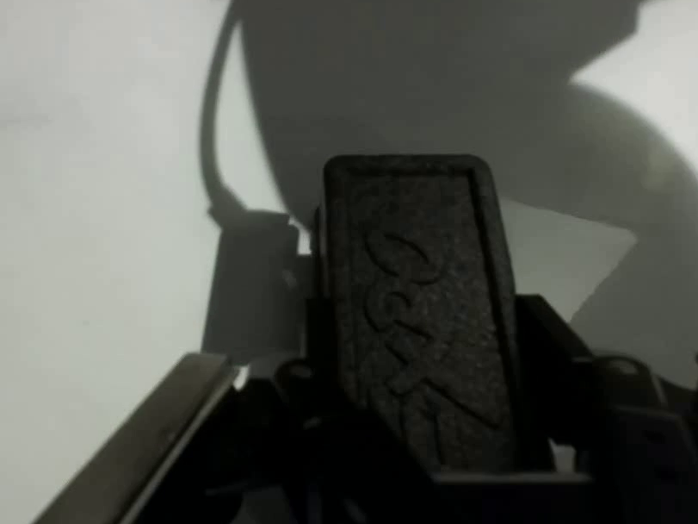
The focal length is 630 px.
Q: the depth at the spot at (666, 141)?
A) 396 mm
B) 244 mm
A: B)
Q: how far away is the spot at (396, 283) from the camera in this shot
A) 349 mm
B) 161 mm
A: B)
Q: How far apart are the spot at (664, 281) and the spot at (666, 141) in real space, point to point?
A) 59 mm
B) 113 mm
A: A)
